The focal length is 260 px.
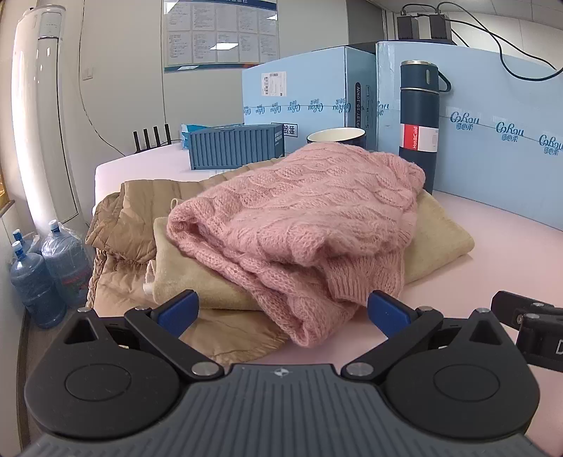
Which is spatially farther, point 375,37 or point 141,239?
point 375,37

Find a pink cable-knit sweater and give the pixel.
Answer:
(295,214)

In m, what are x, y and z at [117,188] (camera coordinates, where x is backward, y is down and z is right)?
(-0.512, -0.093, -0.375)

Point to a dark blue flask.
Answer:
(418, 123)

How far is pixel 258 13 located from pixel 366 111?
91.97 inches

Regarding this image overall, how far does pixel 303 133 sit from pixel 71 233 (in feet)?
4.20

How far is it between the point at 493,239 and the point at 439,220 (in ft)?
0.35

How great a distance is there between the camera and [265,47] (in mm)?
2127

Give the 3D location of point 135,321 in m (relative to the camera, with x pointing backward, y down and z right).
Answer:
(-0.079, 0.032, -0.052)

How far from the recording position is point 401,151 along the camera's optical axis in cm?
38.0

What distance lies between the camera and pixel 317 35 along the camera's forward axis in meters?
2.42

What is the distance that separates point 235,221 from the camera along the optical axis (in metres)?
0.18

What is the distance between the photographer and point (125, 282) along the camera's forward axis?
181mm

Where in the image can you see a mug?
(335,135)

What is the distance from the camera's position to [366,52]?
1.550 ft

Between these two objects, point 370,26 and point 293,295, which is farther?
point 370,26

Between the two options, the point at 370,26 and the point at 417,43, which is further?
the point at 370,26

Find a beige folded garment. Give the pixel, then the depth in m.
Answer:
(439, 239), 0.230 m

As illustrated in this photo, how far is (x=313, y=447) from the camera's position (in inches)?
1.41

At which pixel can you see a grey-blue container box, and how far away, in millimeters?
(235,146), 561 millimeters

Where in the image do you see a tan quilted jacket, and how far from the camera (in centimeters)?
(127, 218), 22.3 centimeters

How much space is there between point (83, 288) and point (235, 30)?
7.749 feet

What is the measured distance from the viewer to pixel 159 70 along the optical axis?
1632 mm
